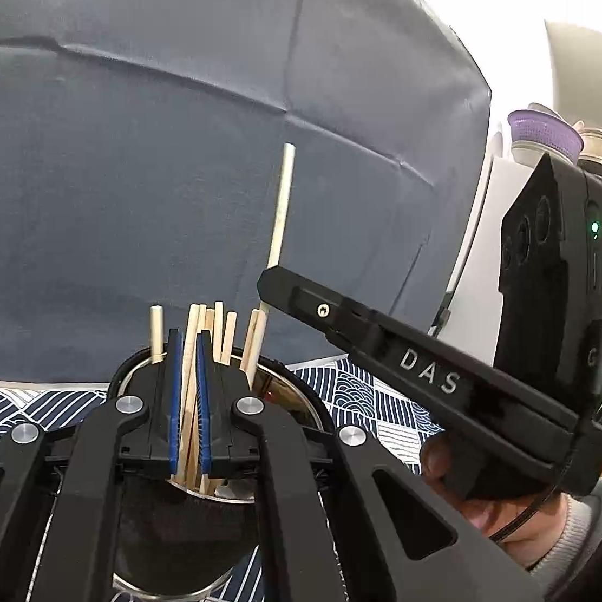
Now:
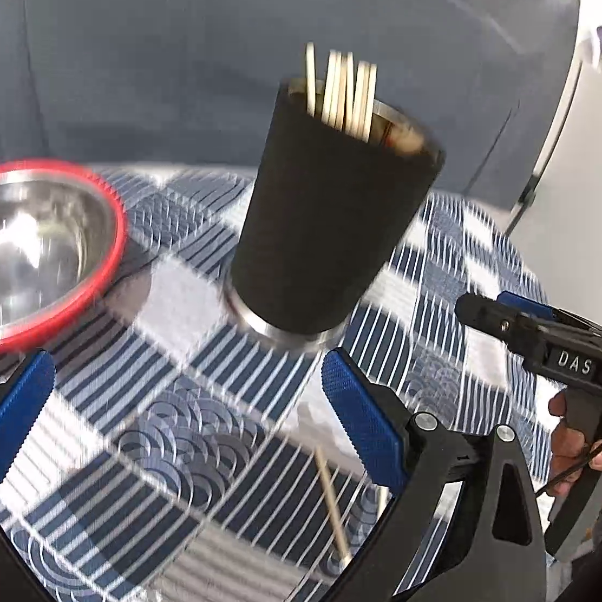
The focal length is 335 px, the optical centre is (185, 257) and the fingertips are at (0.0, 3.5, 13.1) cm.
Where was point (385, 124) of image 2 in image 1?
[265, 375]
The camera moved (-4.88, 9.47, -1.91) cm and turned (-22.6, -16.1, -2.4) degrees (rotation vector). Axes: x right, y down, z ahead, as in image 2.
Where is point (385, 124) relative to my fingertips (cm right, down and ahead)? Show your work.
In image 1: (265, 375)
Lens distortion: too large to triangulate
Depth by eye ≈ 19.0 cm
Right of the camera ≈ 14.0 cm
Down from the camera ≈ -9.3 cm
From the fingertips = (right, down, depth) - fingertips = (14.0, -9.3, 19.0) - (0.0, 3.5, 13.1) = (14.0, -12.8, 5.9) cm
Between the fingers? no
